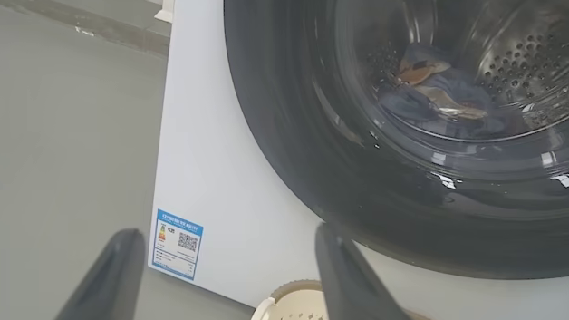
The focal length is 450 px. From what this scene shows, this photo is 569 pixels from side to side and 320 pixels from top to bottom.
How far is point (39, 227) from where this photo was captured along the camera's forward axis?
620 millimetres

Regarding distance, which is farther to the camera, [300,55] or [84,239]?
[84,239]

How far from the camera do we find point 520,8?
396 mm

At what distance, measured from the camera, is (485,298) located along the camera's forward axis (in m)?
0.487

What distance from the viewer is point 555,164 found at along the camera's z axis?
42.0 centimetres

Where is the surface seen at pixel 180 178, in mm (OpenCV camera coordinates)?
(-121, 23, 506)

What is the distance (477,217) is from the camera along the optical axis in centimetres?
41.5

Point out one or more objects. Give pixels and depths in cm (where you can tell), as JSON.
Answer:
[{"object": "drum", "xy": [567, 56], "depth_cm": 40.4}, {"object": "clothes", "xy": [431, 97]}]

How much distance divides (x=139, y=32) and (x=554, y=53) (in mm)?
1003

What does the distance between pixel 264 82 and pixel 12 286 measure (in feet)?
1.406

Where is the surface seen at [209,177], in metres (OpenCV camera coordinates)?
(-0.085, 0.021, 0.494)

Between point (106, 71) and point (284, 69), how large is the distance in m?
0.812

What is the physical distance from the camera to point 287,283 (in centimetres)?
54.7

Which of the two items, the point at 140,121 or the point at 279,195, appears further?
the point at 140,121

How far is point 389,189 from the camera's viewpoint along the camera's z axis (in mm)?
424

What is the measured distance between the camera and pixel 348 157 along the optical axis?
42.2cm

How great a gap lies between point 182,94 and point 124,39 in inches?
33.27
